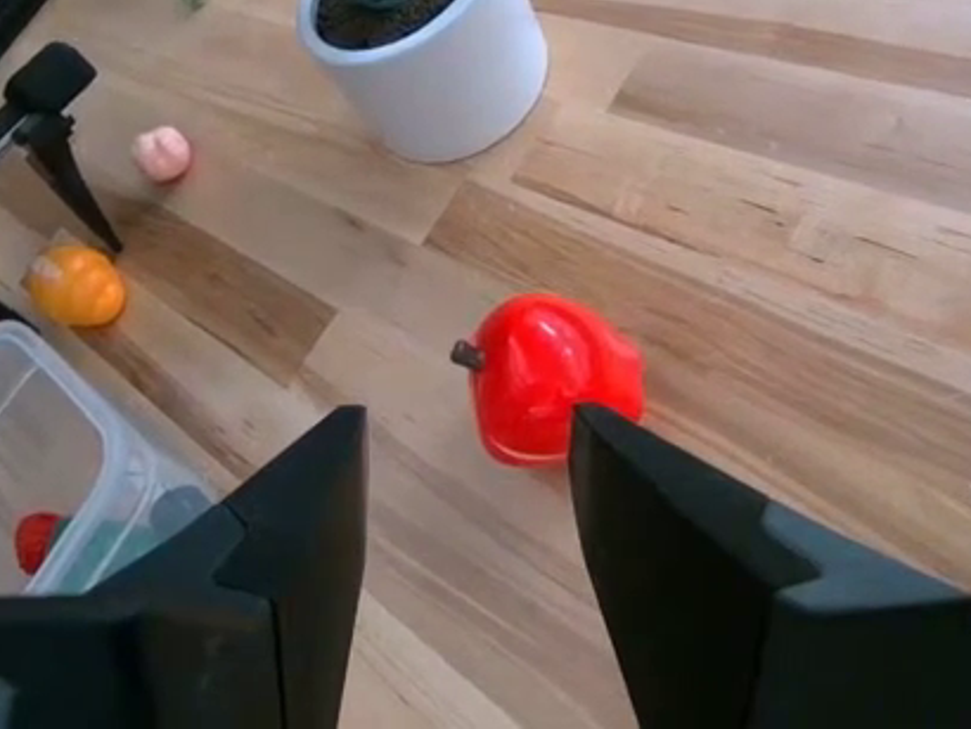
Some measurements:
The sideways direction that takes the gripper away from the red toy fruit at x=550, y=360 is left.
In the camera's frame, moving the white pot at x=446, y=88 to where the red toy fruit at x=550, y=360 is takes 3 centimetres to the right, 11 centimetres down and 8 centimetres back.
